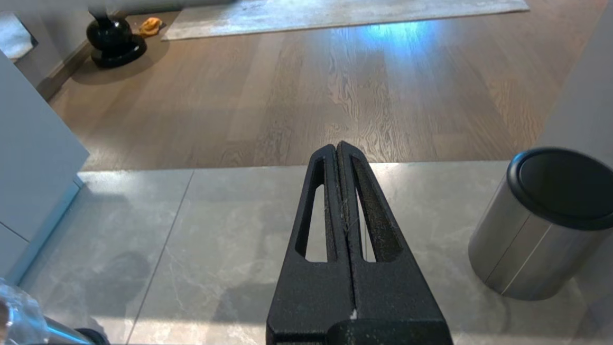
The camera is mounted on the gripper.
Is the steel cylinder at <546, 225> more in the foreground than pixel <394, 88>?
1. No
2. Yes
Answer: 2. Yes
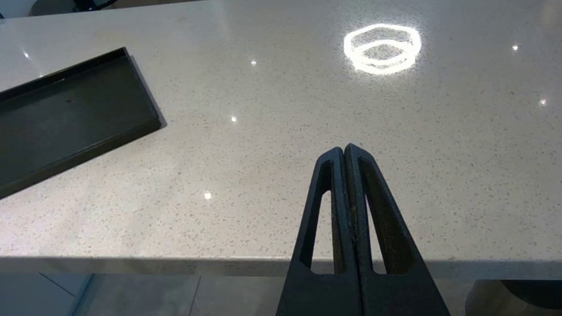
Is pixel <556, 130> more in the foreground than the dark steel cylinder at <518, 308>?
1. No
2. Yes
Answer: 2. Yes
